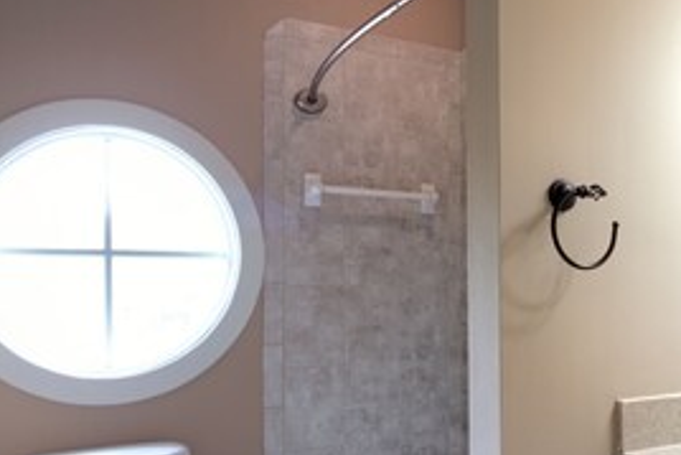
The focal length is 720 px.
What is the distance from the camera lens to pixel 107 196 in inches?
114

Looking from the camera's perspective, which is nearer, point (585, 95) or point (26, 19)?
point (585, 95)

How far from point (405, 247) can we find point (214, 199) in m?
0.76

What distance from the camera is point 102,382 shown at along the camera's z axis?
8.59ft

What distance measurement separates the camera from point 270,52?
2.91 m

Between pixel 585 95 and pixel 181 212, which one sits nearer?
pixel 585 95

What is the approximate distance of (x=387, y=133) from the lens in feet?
9.91

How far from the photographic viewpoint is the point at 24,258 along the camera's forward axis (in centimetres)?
282

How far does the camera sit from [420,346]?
9.81 ft

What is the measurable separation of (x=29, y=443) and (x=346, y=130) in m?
1.56

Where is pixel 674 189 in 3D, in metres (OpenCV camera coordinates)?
(0.76, -0.09, 1.54)

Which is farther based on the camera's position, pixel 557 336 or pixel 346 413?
pixel 346 413

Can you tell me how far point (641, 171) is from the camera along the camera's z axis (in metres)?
1.51

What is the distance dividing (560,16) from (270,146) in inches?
61.9

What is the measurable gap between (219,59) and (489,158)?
1678 millimetres

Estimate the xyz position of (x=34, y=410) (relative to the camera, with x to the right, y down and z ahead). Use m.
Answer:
(-0.97, 0.61, 2.56)

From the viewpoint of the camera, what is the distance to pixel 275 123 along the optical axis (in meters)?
2.88

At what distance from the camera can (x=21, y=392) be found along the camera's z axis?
2556mm

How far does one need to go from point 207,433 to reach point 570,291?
1.72 m

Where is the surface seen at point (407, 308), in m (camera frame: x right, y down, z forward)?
(0.29, 0.34, 2.98)

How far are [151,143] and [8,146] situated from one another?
1.40 feet
